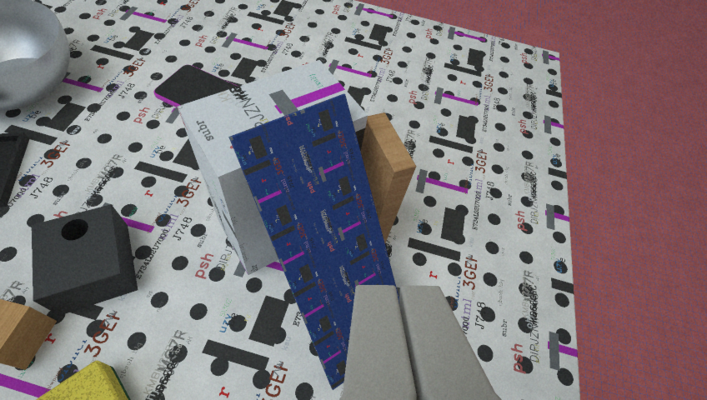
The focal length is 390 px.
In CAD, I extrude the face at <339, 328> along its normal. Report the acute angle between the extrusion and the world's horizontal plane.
38°

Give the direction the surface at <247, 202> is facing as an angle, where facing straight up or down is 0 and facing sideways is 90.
90°

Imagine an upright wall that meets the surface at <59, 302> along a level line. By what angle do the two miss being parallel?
0°

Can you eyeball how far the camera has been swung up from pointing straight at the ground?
33°

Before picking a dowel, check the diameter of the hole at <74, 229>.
2 cm

